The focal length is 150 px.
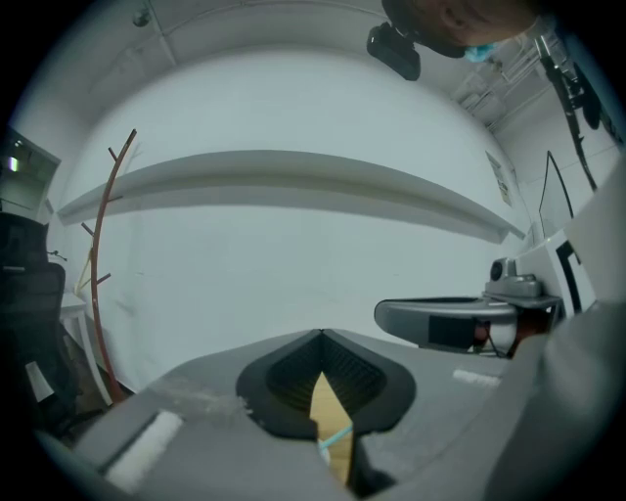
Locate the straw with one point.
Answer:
(336,436)

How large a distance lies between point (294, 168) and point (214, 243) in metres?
0.44

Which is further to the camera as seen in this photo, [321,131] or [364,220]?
[364,220]

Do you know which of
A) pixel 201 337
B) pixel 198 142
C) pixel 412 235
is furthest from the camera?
pixel 412 235

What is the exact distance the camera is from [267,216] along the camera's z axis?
22.21 inches

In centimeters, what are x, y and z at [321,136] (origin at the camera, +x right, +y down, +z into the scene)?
(2.4, -43.1, 46.7)

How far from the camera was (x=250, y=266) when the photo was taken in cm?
54.0

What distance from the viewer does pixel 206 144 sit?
1.361 feet

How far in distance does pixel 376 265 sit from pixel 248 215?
0.57 metres

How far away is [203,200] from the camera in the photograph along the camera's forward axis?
539 millimetres

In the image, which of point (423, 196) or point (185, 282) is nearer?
point (185, 282)

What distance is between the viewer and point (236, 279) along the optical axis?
1.737 feet

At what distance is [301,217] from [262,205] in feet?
0.55

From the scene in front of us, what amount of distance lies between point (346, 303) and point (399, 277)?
274mm

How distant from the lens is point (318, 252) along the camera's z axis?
0.57 metres

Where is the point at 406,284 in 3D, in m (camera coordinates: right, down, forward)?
(0.422, 0.149, 0.611)

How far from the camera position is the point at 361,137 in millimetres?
491

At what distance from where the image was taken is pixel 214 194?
1.795 feet
